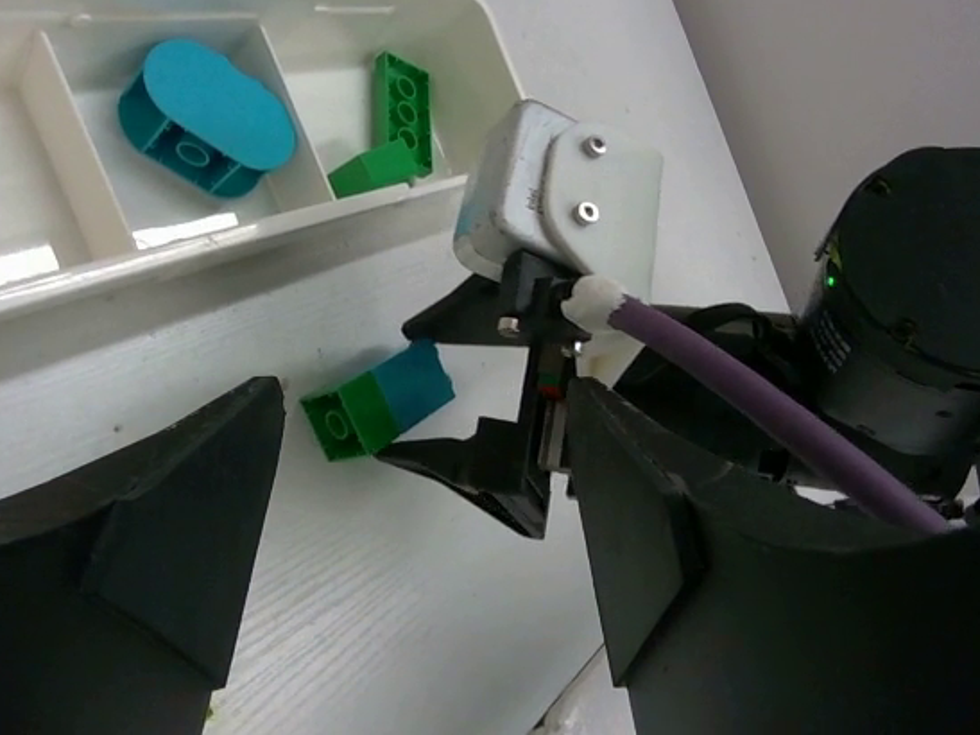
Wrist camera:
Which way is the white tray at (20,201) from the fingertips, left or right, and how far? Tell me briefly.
Best guess: 149 millimeters to the left.
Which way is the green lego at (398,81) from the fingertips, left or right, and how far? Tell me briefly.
Best guess: 27 millimeters to the left.
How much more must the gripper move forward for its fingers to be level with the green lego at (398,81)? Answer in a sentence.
I'd say 253 millimeters.
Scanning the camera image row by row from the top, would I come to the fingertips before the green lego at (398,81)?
No.
